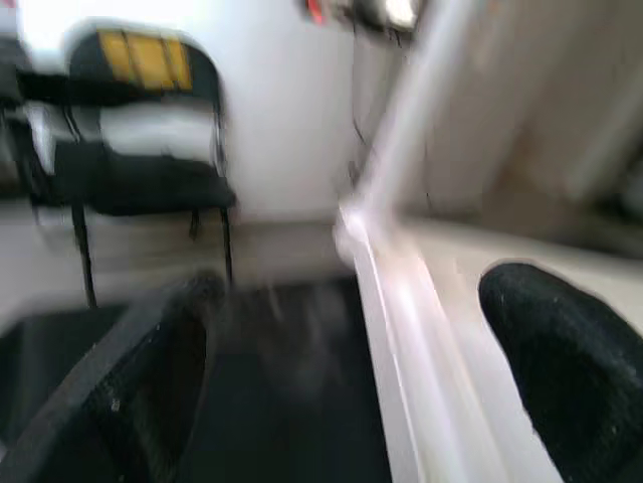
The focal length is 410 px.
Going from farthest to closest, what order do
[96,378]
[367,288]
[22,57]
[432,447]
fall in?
1. [22,57]
2. [367,288]
3. [432,447]
4. [96,378]

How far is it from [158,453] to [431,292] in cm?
27.2

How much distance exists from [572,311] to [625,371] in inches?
0.52

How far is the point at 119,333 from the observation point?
7.0 cm

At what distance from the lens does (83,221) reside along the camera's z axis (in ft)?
3.336

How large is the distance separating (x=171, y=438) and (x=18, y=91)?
3.690ft

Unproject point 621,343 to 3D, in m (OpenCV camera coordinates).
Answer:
(0.047, 0.016, 0.064)

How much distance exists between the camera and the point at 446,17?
27.7cm

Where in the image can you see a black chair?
[142, 132]

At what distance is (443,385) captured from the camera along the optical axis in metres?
0.255

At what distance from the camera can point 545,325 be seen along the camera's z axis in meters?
0.076

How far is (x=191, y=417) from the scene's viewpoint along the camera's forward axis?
0.081 metres

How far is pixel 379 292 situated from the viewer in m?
0.303

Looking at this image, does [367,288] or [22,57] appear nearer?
[367,288]

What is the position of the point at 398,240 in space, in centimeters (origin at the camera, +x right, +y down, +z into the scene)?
(6.8, 0.0, 35.9)

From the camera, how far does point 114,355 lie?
0.066 m

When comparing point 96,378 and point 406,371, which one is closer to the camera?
point 96,378

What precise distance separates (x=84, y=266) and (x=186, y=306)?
1.156 meters
